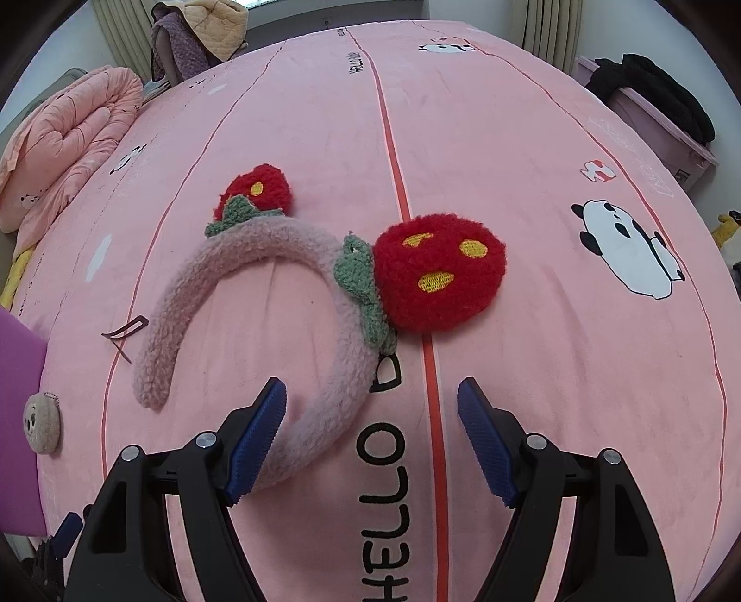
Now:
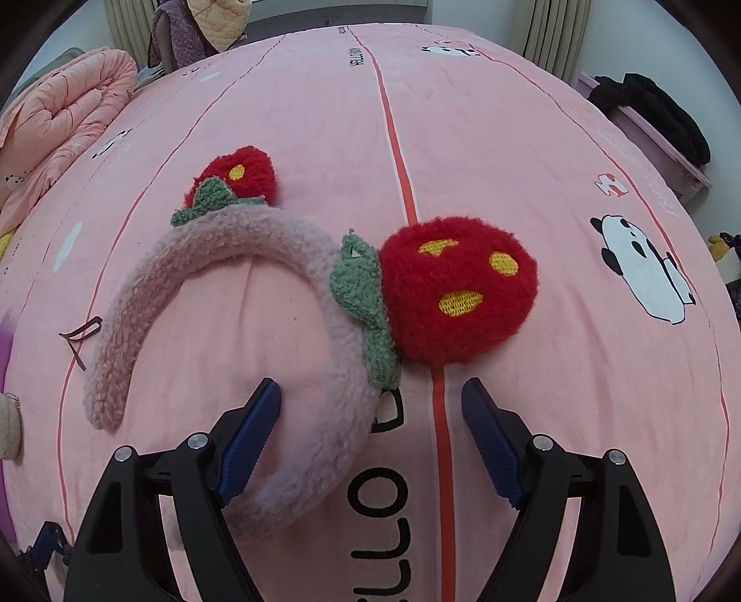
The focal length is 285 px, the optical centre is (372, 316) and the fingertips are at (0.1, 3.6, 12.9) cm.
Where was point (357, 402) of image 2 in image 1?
[356, 359]
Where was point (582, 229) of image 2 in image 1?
[562, 215]
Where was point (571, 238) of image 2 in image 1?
[550, 225]
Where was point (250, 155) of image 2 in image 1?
[267, 172]
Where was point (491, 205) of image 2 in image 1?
[476, 203]
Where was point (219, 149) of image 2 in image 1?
[238, 165]
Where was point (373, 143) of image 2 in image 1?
[374, 154]
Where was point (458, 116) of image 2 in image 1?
[451, 119]
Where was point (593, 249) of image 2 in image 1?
[571, 233]
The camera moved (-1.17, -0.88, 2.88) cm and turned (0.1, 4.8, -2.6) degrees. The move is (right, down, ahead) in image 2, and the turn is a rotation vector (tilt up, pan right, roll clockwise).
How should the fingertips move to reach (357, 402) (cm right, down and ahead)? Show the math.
In image 1: (356, 359)
Lens distortion: small
Corrected for the turn = (356, 359) rotated by (-0.1, -4.8, 2.6) degrees = (330, 359)
Disparity in y = 359 - 402 = -43 px
Pixels from centre = 359 - 316 = 43 px
Depth = (focal length * move down - pixels from centre * move ahead) / disparity = (285 * (-0.88) - 43 * 2.88) / (-43) = (-250.8 - 123.84) / (-43) = -374.64 / (-43) = 8.7 cm
Right of the camera = (x - centre x) * depth / focal length = (357 - 372) * 8.7 / 285 = -0.5 cm
Down from the camera = (y - centre y) * depth / focal length = (402 - 316) * 8.7 / 285 = 2.6 cm
Offset = (right, down, depth) - fingertips = (-0.5, 2.6, 8.7) - (0.1, 3.6, 12.9) = (-0.6, -1.0, -4.2) cm
Would the fingertips close on that exact spot? no
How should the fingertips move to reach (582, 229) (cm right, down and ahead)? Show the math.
In image 1: (562, 215)
Lens distortion: too large to triangulate
Estimated depth ≈ 14.2 cm
Right of the camera ≈ 13.7 cm
Down from the camera ≈ -5.7 cm
Offset = (right, down, depth) - fingertips = (13.7, -5.7, 14.2) - (0.1, 3.6, 12.9) = (13.6, -9.3, 1.3) cm
Would the fingertips close on that exact spot? no
